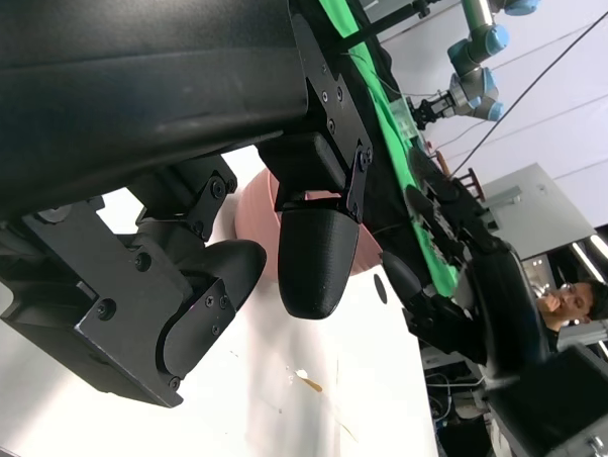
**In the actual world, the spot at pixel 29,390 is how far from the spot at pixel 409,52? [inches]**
88.2 in.

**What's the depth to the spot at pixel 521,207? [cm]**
166.6 cm.

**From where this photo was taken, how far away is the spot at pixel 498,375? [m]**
0.270 m.

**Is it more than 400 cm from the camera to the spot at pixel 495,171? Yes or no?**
No.

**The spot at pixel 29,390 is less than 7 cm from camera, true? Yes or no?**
No.

